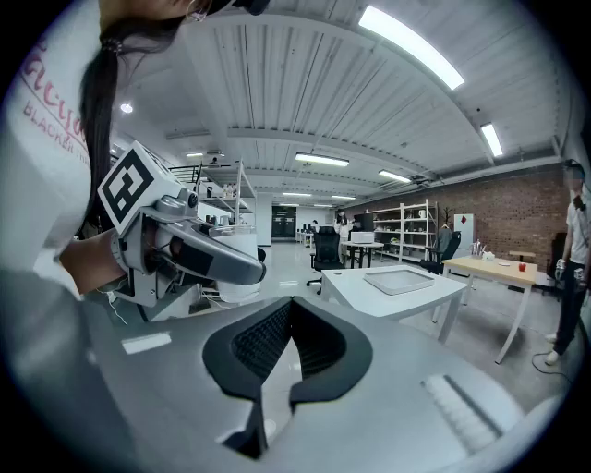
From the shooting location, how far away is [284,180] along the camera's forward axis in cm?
417.3

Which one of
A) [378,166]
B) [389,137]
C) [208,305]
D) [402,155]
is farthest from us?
[378,166]

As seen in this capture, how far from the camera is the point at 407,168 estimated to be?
2504mm

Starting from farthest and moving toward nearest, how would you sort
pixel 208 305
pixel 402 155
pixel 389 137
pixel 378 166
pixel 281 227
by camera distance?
pixel 281 227
pixel 378 166
pixel 402 155
pixel 389 137
pixel 208 305

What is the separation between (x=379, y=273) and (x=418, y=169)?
3.600m

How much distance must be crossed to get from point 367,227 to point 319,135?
3.341m

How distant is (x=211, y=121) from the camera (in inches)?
53.47

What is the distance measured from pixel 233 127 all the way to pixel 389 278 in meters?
2.756

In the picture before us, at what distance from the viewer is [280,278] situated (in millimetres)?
2542

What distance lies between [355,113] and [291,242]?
160.88 inches

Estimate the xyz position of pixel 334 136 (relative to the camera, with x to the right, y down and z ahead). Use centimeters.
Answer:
(66.0, -169.5, 207.2)

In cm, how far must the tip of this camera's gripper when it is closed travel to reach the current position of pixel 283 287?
224.5

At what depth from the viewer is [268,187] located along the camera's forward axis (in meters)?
4.336

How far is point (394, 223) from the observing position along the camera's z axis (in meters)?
4.113

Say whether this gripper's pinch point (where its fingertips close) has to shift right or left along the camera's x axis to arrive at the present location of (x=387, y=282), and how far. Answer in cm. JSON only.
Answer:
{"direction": "right", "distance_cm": 45.5}

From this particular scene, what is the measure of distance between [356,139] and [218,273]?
2848 millimetres

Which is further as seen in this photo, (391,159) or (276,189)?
(276,189)

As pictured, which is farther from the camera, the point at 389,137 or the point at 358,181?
the point at 358,181

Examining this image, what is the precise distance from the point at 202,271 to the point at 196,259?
0.011 m

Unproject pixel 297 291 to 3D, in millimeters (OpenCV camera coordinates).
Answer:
(22, 883, 2071)

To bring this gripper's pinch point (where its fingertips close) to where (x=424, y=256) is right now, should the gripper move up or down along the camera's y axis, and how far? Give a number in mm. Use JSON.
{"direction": "down", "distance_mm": 589}

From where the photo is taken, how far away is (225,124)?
1660mm

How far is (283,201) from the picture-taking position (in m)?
4.597

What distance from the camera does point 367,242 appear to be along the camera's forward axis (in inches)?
100.52

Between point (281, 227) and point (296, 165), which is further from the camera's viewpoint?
point (281, 227)

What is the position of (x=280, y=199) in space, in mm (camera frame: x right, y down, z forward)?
(-541, -1189, 4571)

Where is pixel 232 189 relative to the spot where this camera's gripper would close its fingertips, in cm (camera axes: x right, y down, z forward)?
(-74.9, -58.0, 141.2)
